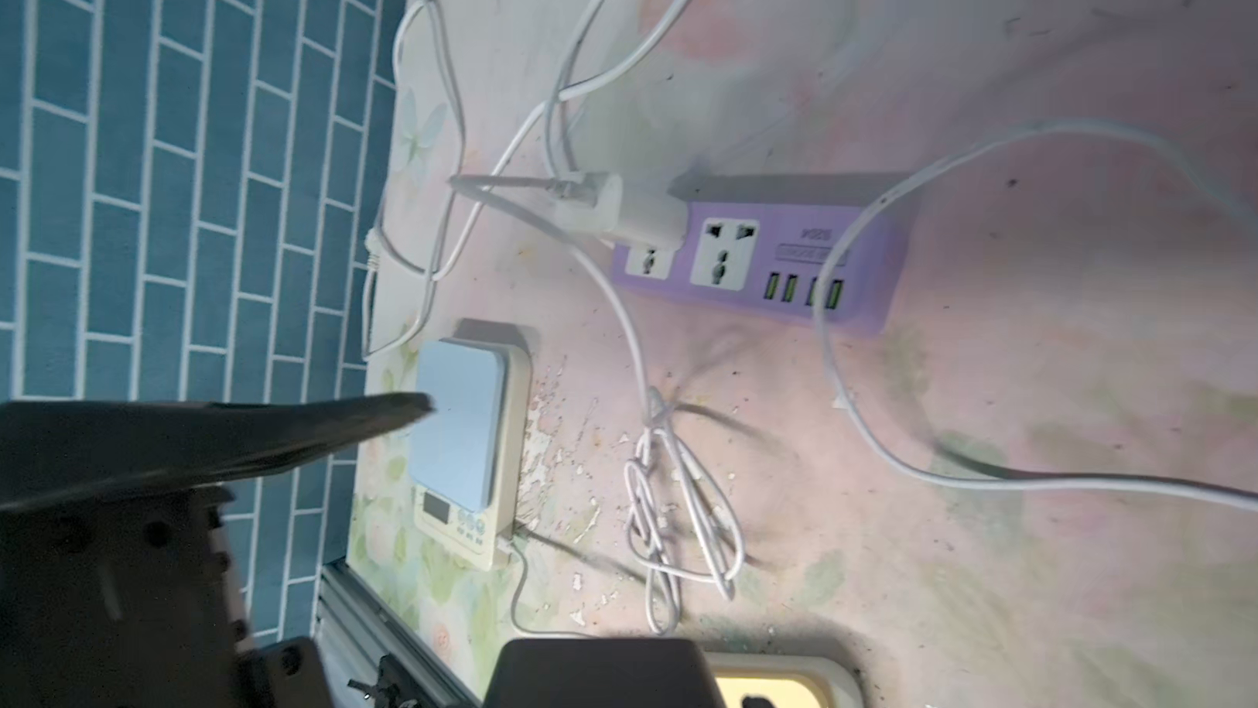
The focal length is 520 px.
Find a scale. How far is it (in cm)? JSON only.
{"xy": [466, 438], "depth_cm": 43.6}
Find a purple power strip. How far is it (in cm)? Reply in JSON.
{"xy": [796, 231], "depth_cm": 25.2}
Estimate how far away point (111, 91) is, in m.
0.491
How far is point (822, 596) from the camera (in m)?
0.267
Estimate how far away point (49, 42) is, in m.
0.458
